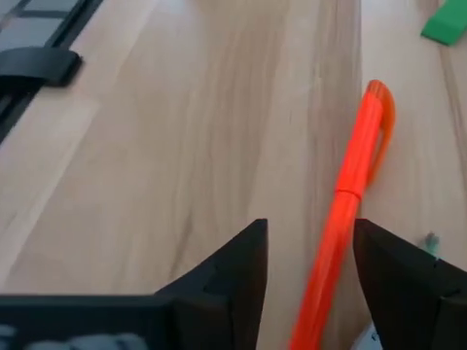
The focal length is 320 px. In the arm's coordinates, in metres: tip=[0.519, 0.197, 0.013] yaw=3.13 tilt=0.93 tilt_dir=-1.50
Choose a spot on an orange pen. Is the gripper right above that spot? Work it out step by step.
Orange pen: at (377, 112)
Where the gripper would land: (312, 247)
Gap right in the image ≈ 0.033 m
Gap up in the image ≈ 0.059 m
Image right, in the arm's axes = (cos(yaw), sin(yaw)) = (cos(3.13), sin(3.13)) = (-1.000, 0.012)
Image up, in the arm's axes = (-sin(yaw), cos(yaw)) = (-0.012, -1.000)
Move = gap right × image right + gap up × image up = 0.033 × (-1.000, 0.012) + 0.059 × (-0.012, -1.000) = (-0.034, -0.059) m
Goal = tip + move = (0.519, 0.197) + (-0.034, -0.059) = (0.485, 0.138) m
Length of the move = √((-0.034)² + (-0.059)²) = 0.068 m
Lined up (within 0.02 m)? 0.068 ≥ 0.02, so no
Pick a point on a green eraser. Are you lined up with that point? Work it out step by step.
Green eraser: at (454, 17)
Where the gripper would land: (312, 247)
Gap right in the image ≈ 0.088 m
Gap up in the image ≈ 0.131 m
Image right, in the arm's axes = (cos(yaw), sin(yaw)) = (cos(3.13), sin(3.13)) = (-1.000, 0.012)
Image up, in the arm's axes = (-sin(yaw), cos(yaw)) = (-0.012, -1.000)
Move = gap right × image right + gap up × image up = 0.088 × (-1.000, 0.012) + 0.131 × (-0.012, -1.000) = (-0.090, -0.130) m
Goal = tip + move = (0.519, 0.197) + (-0.090, -0.130) = (0.429, 0.067) m
Length of the move = √((-0.090)² + (-0.130)²) = 0.158 m
Lined up (within 0.02 m)? 0.158 ≥ 0.02, so no
